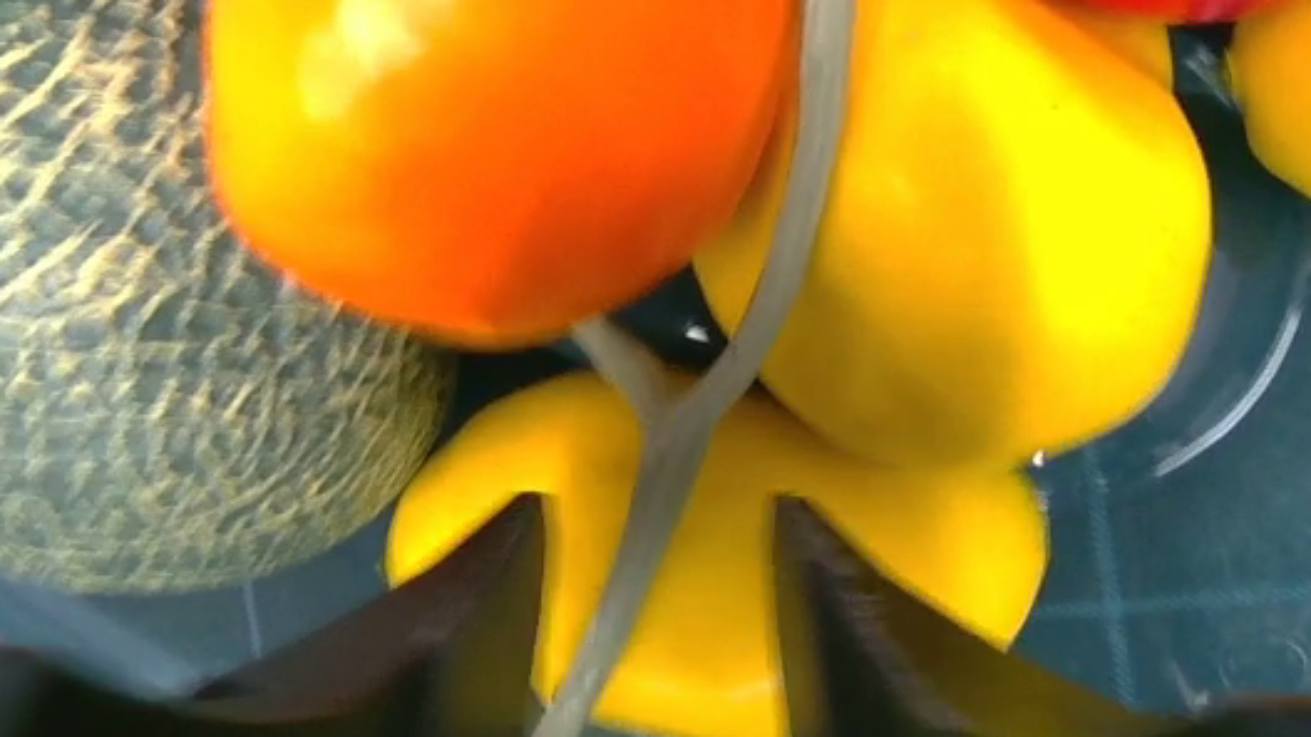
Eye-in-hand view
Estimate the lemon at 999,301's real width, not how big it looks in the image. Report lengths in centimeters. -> around 5.2 centimeters
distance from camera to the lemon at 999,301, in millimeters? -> around 126 millimeters
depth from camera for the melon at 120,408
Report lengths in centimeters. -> around 13.1 centimeters
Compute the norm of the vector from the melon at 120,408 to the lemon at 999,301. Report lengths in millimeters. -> around 119 millimeters
